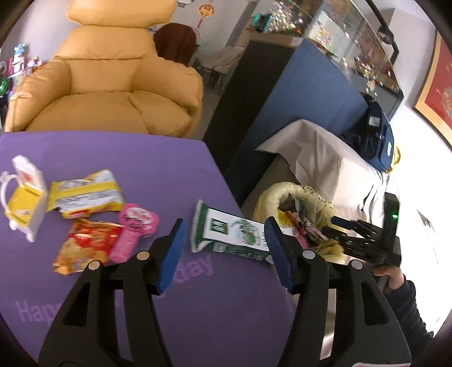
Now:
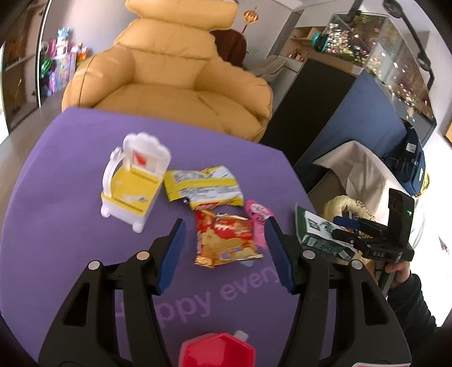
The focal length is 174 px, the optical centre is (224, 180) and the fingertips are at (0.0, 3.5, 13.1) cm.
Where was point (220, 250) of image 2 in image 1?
[74, 259]
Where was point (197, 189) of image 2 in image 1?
[70, 198]
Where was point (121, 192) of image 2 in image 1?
[15, 208]
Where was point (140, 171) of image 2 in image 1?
[29, 187]
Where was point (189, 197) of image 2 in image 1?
[61, 207]
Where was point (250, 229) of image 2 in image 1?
[108, 238]
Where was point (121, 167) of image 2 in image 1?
[18, 186]
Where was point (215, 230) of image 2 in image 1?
[75, 239]
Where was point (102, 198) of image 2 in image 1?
[6, 215]
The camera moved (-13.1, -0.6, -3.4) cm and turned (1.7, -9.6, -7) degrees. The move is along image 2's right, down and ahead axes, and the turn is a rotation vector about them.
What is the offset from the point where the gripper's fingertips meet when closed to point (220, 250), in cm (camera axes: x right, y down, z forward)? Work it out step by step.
Same point in image 1: (74, 259)
Lens distortion: too large to triangulate
Depth by eye ≈ 16.0 cm
Right of the camera ≈ -0.4 cm
Down from the camera ≈ 6.9 cm
From the fingertips = (right, down, depth) - fingertips = (-0.4, 6.9, 16.0) - (0.0, 3.5, 13.1) = (-0.4, 3.4, 2.9) cm
Is that point where the fingertips would close? no
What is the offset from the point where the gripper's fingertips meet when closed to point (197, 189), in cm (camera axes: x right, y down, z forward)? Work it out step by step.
Same point in image 1: (70, 198)
Lens distortion: too large to triangulate
Depth by eye ≈ 21.3 cm
Right of the camera = (x - centre x) · depth / focal length = (197 - 224) · 21.3 / 174 = -3.3 cm
Down from the camera = (y - centre y) · depth / focal length = (189 - 180) · 21.3 / 174 = 1.1 cm
From the fingertips = (right, down, depth) - fingertips = (-3.3, 1.1, 21.3) - (0.0, 3.5, 13.1) = (-3.3, -2.4, 8.2) cm
Is that point where the fingertips would close? no
